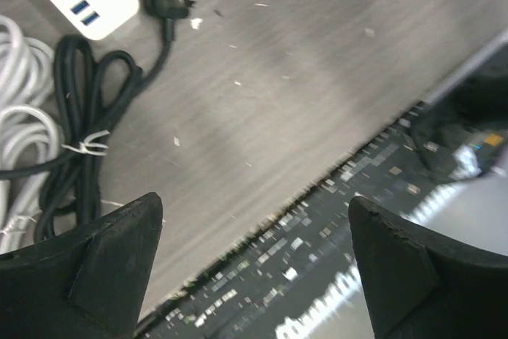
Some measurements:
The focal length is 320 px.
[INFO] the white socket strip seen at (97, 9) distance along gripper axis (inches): 6
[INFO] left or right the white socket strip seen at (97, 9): left
